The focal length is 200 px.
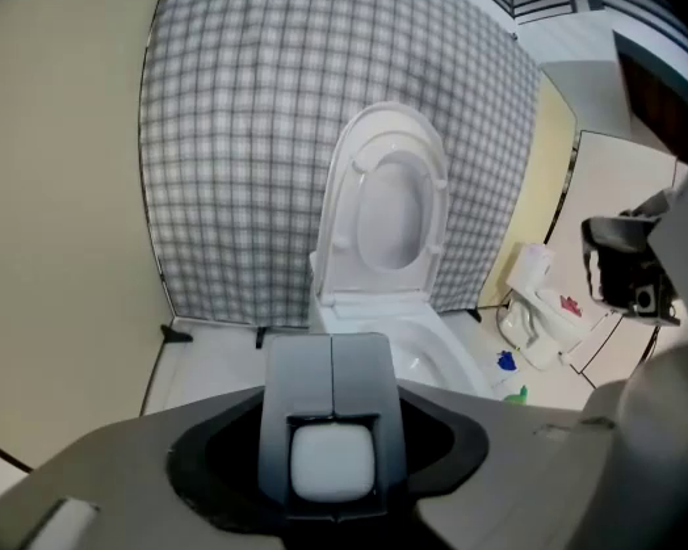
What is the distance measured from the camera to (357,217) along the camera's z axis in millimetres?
464

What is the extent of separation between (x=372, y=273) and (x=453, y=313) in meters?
1.135

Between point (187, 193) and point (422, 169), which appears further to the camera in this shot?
point (187, 193)

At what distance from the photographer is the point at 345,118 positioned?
0.556 meters

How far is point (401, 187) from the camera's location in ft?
1.738

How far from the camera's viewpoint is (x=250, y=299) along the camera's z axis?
793mm

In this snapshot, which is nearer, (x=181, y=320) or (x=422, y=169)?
(x=422, y=169)

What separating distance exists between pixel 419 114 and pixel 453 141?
36.9cm

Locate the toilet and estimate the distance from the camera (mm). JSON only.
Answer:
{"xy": [387, 255], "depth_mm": 590}

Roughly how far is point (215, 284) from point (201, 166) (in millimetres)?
478

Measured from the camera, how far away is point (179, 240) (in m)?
0.636

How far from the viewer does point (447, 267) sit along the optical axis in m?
1.043

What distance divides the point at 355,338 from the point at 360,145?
44.9 centimetres

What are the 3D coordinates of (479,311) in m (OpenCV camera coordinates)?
(1.084, 0.287, 1.428)

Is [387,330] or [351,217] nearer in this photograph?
[351,217]

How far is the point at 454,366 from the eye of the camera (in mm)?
441

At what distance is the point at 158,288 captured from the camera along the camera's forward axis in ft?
2.164

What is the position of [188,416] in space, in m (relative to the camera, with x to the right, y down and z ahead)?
(-0.063, 0.060, 0.057)
